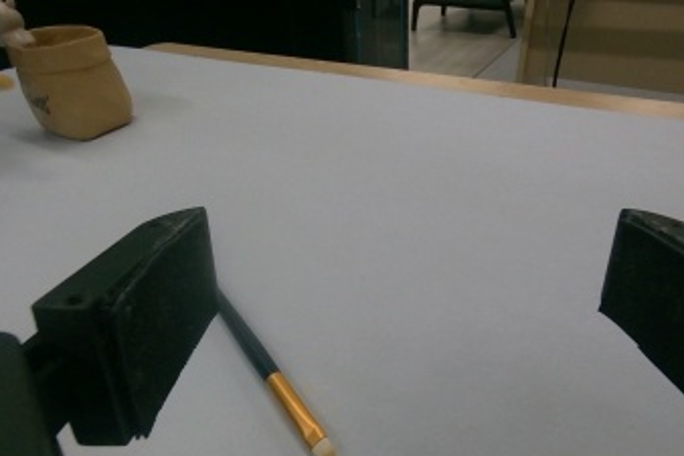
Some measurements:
The cup measures 75 mm across.
The cup lies at roughly 350 mm from the camera.
